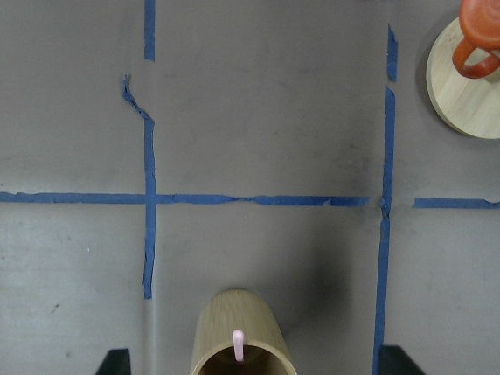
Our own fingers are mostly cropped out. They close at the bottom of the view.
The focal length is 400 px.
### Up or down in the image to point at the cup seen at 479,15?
up

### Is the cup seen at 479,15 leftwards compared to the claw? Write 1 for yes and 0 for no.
0

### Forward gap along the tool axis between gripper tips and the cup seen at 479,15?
11.5 centimeters

